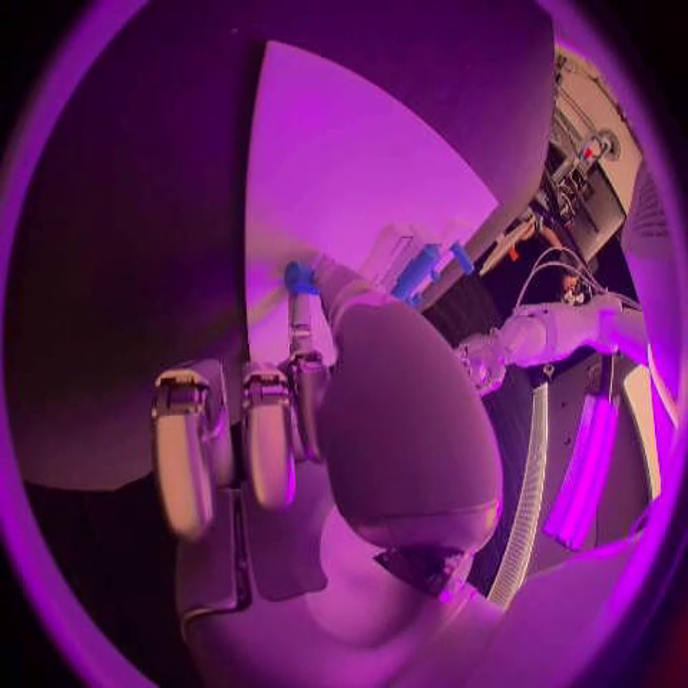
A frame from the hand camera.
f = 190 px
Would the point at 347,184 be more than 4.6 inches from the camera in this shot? no
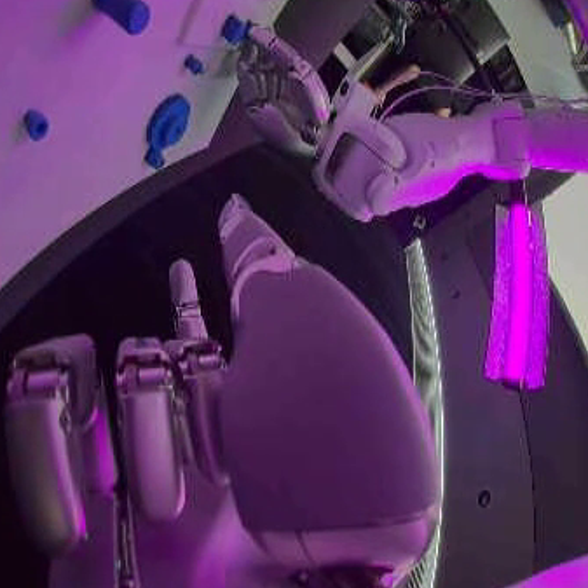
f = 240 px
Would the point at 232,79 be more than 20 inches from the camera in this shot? no
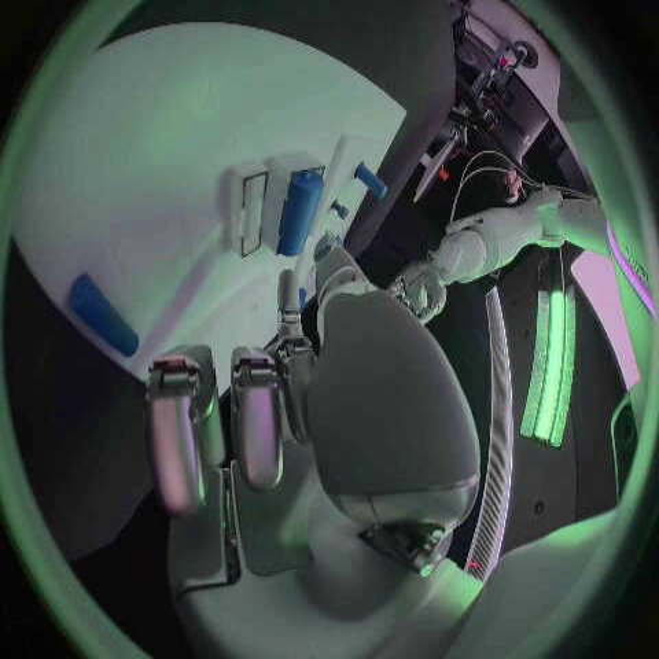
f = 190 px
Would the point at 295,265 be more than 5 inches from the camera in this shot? yes
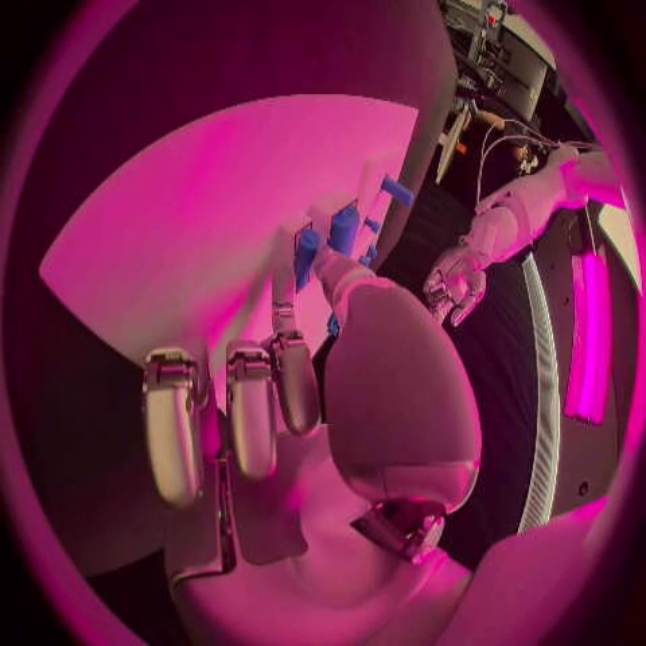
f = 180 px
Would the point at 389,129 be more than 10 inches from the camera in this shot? no
